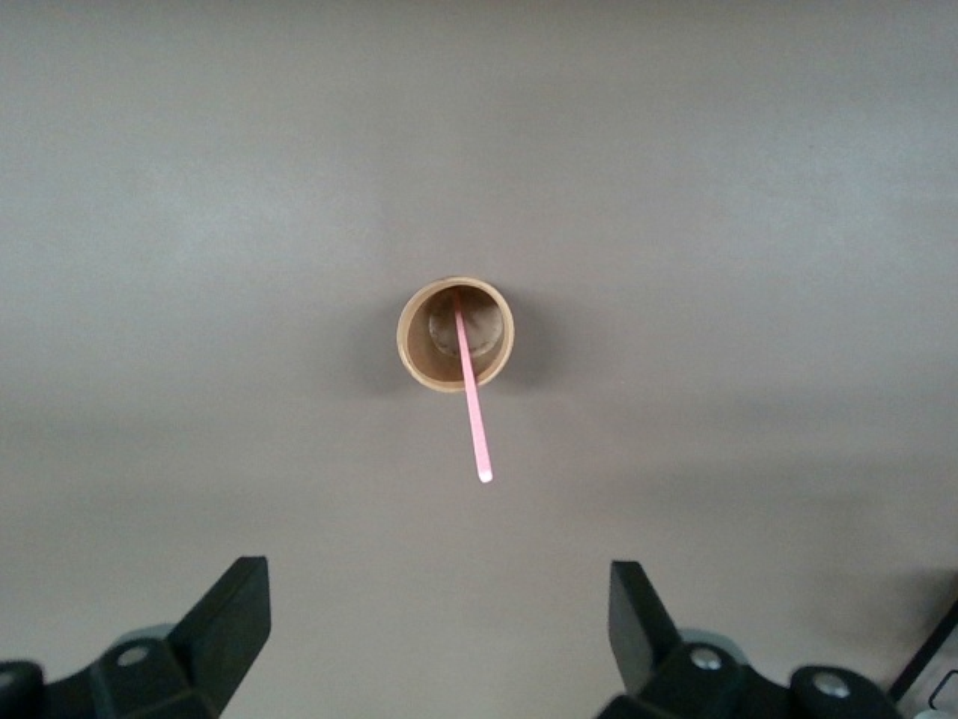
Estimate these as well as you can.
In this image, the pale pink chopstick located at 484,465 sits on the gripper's right.
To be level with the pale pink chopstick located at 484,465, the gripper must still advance 17.6 cm.
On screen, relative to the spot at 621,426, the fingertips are lower.
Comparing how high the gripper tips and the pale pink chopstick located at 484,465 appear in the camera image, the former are lower.
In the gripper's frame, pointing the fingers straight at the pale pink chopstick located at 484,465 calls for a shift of 1.3 cm right and 2.1 cm down.
